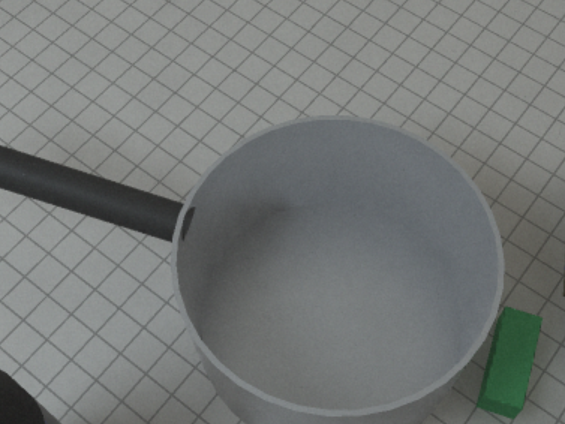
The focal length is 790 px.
Depth to the spot at pixel <552, 259>, please. Measure in metres.
Answer: 0.505m, roughly.
What depth does the camera see the block located at <510, 363> at, in metres?
Answer: 0.448m or so.
How far does the camera sit from the spot at pixel <203, 330>, in metres?
Answer: Looks like 0.482m.
For this image, determine the depth of the spot at pixel <400, 170>. Measure in metres.
Answer: About 0.468m.
